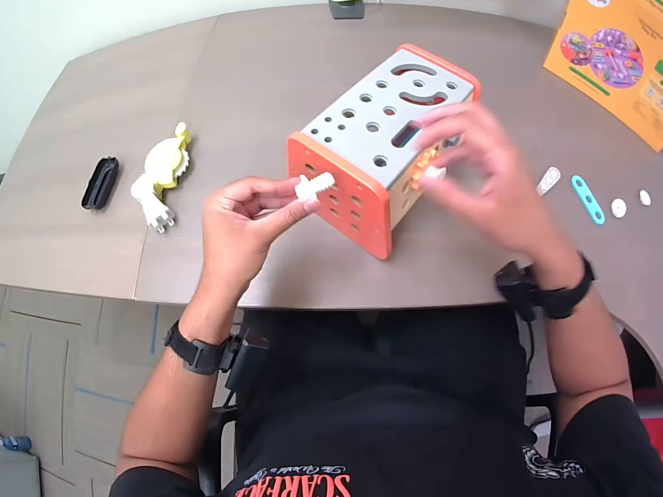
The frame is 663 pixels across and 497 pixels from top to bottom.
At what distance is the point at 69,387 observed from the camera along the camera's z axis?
1.060 meters

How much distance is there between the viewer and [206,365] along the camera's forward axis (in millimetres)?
312

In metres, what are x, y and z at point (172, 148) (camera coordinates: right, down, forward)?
(-0.270, -0.171, 0.524)

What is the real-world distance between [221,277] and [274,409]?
0.774ft

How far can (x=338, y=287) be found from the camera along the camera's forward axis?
468 mm

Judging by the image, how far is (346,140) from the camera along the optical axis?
369 millimetres

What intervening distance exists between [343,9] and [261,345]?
803mm

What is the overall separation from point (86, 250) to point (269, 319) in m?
0.365

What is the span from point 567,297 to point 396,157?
0.230 metres

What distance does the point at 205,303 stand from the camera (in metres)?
0.307

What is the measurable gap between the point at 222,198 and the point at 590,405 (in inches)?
17.86

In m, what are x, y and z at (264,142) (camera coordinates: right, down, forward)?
(-0.118, -0.187, 0.578)

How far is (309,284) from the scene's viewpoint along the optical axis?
1.550ft

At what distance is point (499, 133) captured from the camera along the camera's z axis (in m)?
0.240

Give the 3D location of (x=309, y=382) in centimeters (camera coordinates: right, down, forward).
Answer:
(-2.8, 18.5, 44.7)

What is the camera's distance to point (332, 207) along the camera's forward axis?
44.6 centimetres

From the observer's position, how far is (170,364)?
0.309 meters

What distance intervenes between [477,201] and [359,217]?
181 mm
